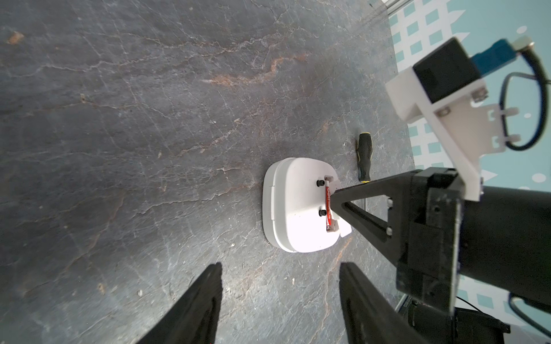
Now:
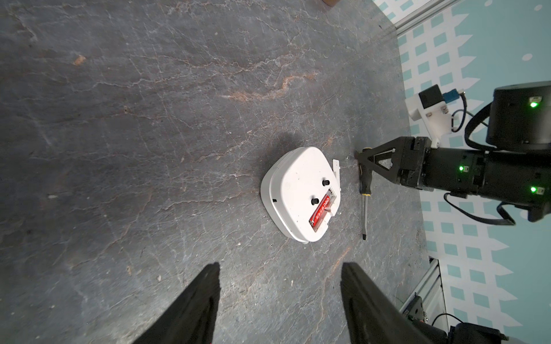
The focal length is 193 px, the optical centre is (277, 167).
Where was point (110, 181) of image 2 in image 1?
[68, 185]
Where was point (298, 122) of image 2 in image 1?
[290, 108]
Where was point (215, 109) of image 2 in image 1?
[195, 95]
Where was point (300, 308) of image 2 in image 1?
[303, 306]
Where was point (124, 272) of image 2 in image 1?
[95, 291]
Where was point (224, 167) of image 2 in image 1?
[210, 161]
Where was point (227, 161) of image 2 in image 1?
[213, 154]
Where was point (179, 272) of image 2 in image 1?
[164, 283]
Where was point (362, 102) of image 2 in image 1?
[356, 85]
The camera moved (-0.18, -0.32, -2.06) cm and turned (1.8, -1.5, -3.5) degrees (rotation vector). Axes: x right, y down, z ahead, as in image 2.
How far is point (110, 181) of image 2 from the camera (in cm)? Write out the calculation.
In image 1: (68, 185)
Lens distortion: small
Corrected for the turn = (68, 185) rotated by (-1.8, 1.5, 3.5) degrees = (77, 178)
Parallax in x = 77 - 110 = -33 px
Pixels from centre = 77 - 277 = -200 px
Depth = (focal length * move right - pixels from centre * move ahead) / parallax = (193 * (-0.18) - (-200) * (-2.06)) / (-33) = (-34.74 - 412) / (-33) = -446.74 / (-33) = 13.5 cm
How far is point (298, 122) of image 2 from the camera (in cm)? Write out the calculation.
In image 1: (290, 108)
Lens distortion: small
Corrected for the turn = (290, 108) rotated by (-1.8, 1.5, 3.5) degrees = (298, 115)
Parallax in y = 115 - 122 = -7 px, too small to triangulate
Depth by eye: about 27.3 cm
